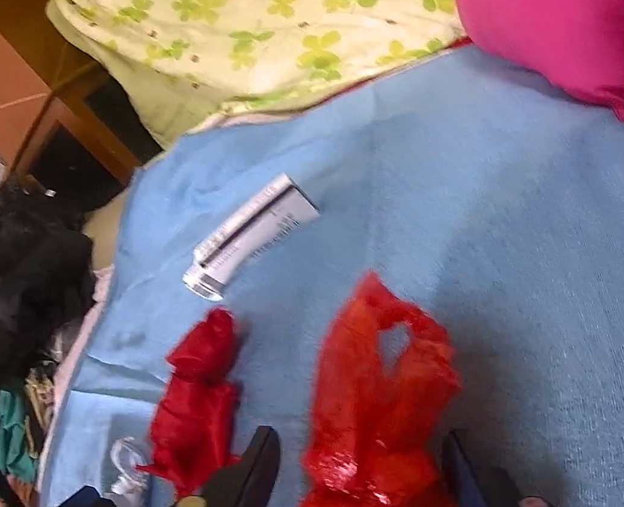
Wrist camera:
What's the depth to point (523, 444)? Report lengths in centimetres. I'd estimate 11.3cm.
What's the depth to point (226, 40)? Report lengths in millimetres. 729mm or so.
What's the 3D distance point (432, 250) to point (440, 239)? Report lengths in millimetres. Somewhere around 9mm.
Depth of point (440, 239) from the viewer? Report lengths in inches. About 8.4in from the camera.
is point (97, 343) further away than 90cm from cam No.
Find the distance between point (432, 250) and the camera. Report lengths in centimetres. The depth is 21.0cm.
